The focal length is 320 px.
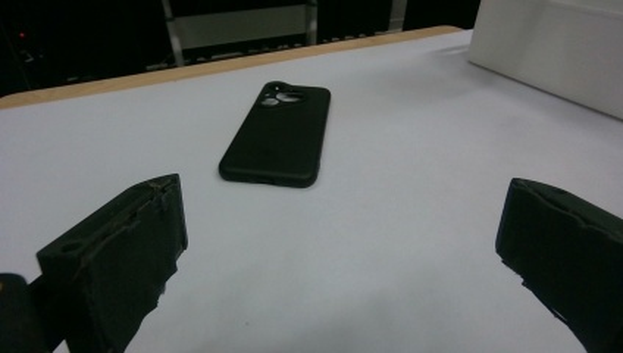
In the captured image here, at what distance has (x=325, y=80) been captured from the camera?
402 mm

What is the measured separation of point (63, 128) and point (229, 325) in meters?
0.27

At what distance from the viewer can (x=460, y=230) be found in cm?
21.5

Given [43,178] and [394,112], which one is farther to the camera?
[394,112]

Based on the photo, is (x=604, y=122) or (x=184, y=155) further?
(x=604, y=122)

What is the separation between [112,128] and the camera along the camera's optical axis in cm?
30.3

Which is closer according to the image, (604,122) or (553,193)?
(553,193)

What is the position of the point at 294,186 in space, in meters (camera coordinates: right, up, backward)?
(-0.013, -0.007, -0.243)

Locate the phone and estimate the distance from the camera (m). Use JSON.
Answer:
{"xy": [276, 134], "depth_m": 0.281}

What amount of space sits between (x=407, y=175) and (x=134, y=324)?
0.745ft

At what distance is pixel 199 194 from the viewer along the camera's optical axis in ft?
0.77

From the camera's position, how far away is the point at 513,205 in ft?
0.28

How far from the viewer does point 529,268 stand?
0.08 m

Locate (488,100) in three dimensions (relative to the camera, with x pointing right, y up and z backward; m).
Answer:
(0.205, 0.088, -0.368)

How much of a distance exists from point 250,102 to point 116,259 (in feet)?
1.01

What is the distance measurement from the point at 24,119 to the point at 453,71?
0.50m

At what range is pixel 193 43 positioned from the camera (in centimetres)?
161.0

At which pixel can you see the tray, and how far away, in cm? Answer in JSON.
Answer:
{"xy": [551, 59], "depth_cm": 36.7}

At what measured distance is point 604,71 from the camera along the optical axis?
331 mm
